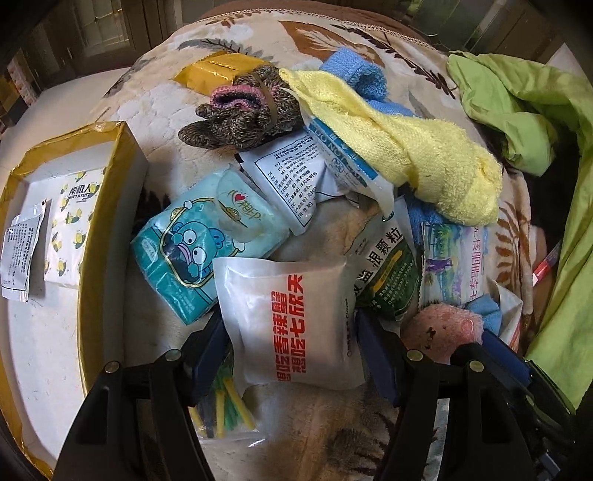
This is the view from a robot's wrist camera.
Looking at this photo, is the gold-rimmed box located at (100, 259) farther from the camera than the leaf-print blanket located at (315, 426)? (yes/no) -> No.
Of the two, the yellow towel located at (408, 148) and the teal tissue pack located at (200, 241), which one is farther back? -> The teal tissue pack.
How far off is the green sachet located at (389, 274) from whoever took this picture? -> 0.119 m.
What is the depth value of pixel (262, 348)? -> 0.100 m.
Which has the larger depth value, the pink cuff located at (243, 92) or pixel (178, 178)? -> Pixel (178, 178).
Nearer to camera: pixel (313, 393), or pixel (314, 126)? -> Pixel (314, 126).
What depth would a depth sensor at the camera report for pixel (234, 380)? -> 0.103 m.
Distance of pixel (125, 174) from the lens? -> 0.096 m.
